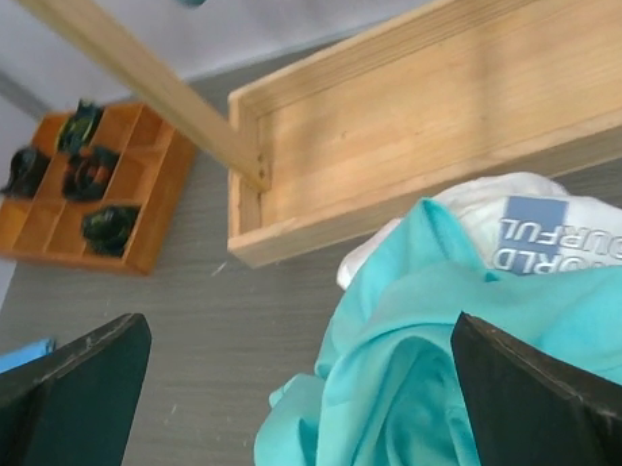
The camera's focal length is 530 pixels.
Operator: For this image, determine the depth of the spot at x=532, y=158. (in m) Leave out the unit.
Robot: 0.487
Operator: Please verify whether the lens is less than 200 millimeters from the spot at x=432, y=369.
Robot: no
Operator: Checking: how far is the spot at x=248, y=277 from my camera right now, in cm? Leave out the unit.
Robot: 62.8
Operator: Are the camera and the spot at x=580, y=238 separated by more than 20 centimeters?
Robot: yes
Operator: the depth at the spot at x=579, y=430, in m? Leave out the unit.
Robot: 0.080
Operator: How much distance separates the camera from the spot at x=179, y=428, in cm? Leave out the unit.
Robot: 58.0
